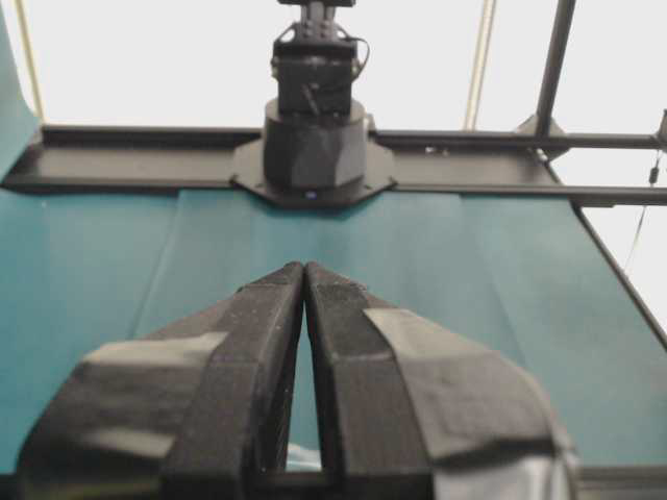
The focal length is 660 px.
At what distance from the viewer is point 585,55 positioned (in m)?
1.100

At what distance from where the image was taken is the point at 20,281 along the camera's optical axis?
65.3 centimetres

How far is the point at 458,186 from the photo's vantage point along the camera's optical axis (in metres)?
0.832

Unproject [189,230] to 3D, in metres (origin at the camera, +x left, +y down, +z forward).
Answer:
(0.148, -0.017, 0.740)

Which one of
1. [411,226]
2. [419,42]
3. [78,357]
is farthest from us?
[419,42]

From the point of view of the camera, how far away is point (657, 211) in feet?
2.651

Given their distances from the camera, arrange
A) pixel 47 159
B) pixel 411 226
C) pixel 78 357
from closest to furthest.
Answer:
1. pixel 78 357
2. pixel 411 226
3. pixel 47 159

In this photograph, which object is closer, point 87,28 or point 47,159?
point 47,159

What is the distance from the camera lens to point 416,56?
129.2 cm

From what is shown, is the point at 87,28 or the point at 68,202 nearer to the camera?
the point at 68,202

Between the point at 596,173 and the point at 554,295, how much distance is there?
31.4cm

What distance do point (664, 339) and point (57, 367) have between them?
52.9 centimetres

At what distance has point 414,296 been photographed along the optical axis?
0.644 m

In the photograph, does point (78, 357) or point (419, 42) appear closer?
point (78, 357)

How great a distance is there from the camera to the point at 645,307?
62.7 centimetres

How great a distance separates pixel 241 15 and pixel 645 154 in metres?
0.750

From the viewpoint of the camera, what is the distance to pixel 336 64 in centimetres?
73.3

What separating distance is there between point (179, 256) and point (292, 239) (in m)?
0.123

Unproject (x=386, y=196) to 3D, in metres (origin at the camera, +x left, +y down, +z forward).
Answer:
(-0.079, -0.061, 0.817)

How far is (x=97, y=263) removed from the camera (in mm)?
686

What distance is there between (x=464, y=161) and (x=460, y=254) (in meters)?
0.241

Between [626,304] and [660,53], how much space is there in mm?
642

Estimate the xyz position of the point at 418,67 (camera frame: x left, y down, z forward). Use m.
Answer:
(-0.190, -0.351, 1.302)
